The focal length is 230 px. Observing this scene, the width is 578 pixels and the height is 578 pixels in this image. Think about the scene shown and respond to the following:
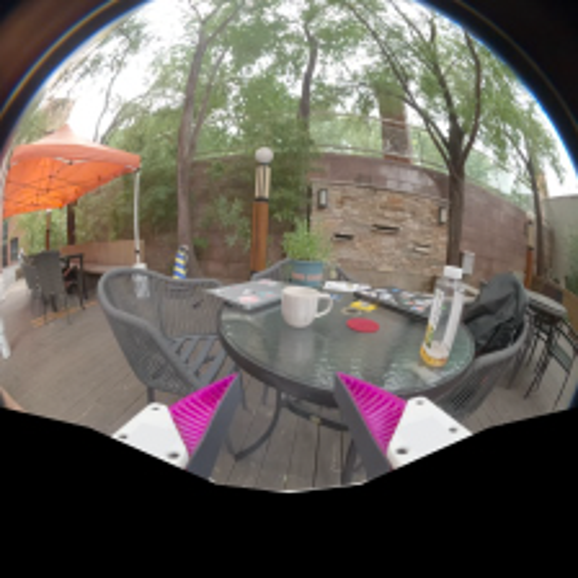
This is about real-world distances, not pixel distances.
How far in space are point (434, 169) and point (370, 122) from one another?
141.4cm

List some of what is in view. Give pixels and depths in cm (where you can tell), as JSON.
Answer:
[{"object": "tray", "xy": [249, 295], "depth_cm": 70.8}, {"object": "round glass counter", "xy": [362, 354]}, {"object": "upright clear bottle", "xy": [442, 316]}, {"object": "white mug", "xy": [305, 305], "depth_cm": 51.9}]

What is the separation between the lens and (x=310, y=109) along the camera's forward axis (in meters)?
2.929

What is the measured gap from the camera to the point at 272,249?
3284 mm

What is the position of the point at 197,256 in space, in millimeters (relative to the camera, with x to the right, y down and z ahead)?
(-1592, -531, 3610)

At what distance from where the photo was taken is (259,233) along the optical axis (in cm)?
278.4

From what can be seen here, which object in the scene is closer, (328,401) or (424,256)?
(328,401)

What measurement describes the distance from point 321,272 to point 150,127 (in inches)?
159.16

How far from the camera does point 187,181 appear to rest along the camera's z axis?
2926mm

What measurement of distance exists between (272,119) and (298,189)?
1.238 meters

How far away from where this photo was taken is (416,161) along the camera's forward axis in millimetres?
3008

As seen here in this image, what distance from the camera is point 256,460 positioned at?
846 millimetres

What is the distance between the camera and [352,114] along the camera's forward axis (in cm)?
290.9

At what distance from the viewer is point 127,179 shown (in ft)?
9.475

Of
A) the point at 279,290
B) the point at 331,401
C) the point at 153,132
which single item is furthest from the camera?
the point at 153,132

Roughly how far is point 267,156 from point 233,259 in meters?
1.735

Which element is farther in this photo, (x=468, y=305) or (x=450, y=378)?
(x=468, y=305)

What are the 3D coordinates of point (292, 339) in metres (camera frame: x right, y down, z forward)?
(0.005, 0.111, 0.477)
